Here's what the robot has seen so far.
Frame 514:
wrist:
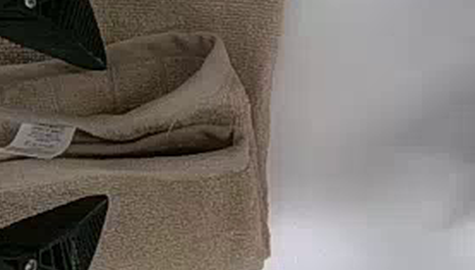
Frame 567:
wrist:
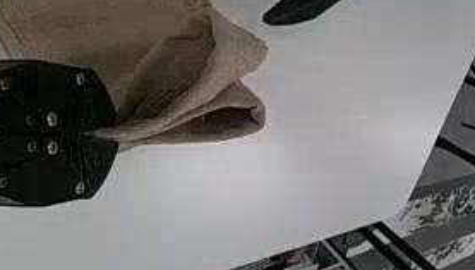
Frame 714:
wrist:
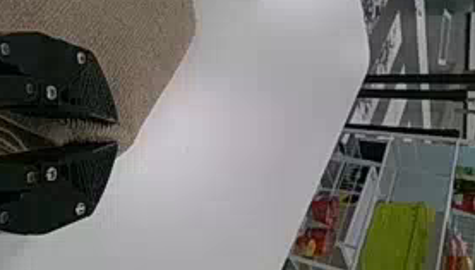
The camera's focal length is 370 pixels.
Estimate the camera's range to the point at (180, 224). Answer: 14 in
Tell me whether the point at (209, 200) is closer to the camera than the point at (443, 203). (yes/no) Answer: yes
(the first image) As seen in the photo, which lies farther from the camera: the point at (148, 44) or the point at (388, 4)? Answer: the point at (388, 4)
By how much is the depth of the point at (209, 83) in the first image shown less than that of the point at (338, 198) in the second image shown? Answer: 17 in
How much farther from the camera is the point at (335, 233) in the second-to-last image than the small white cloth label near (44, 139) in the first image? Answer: 19 in
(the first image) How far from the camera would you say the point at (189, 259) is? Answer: 10 in
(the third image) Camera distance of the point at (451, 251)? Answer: 51 in
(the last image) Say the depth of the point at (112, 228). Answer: 12 in
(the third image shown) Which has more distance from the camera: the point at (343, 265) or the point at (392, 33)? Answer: the point at (392, 33)
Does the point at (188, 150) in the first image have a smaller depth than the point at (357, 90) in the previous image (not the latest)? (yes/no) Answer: yes
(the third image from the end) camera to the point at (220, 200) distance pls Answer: 10 in
